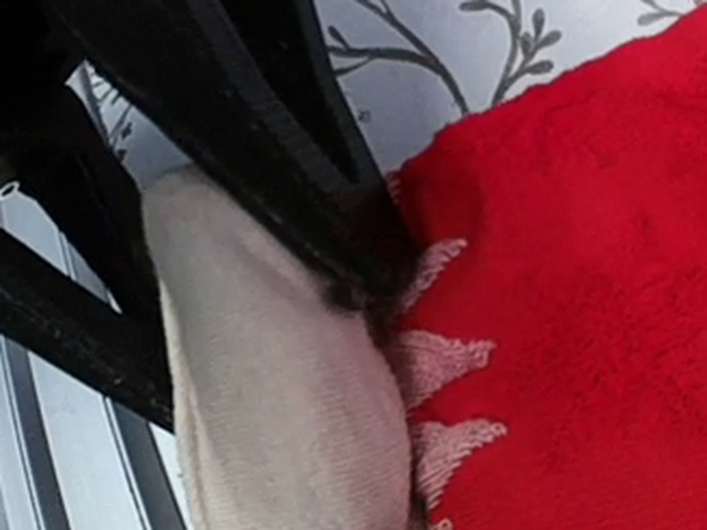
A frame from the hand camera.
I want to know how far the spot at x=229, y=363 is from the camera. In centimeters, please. It's 8.5 centimeters away.
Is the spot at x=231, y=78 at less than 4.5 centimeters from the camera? nope
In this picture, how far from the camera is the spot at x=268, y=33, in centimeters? It's about 11.1 centimeters away.
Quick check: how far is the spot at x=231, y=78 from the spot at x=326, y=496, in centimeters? That's roughly 4.8 centimeters.
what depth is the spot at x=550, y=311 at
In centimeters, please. Maybe 9.1 centimeters.
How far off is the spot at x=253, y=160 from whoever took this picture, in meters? The depth is 0.085 meters.
